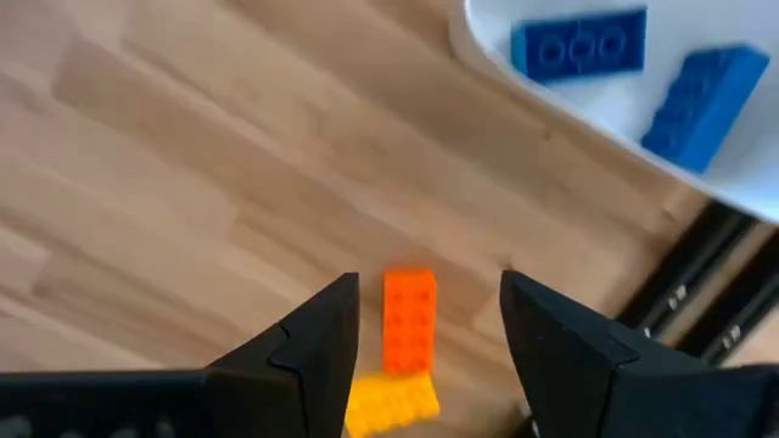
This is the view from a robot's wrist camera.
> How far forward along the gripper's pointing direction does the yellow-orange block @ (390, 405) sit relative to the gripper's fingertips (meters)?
~0.11 m
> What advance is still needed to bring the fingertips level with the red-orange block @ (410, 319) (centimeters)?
~11 cm
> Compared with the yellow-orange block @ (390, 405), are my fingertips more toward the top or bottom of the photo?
Top
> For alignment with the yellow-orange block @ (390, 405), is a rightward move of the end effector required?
No
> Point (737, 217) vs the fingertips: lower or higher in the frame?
Higher
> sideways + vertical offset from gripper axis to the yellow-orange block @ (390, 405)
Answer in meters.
Left 0.01 m; down 0.15 m
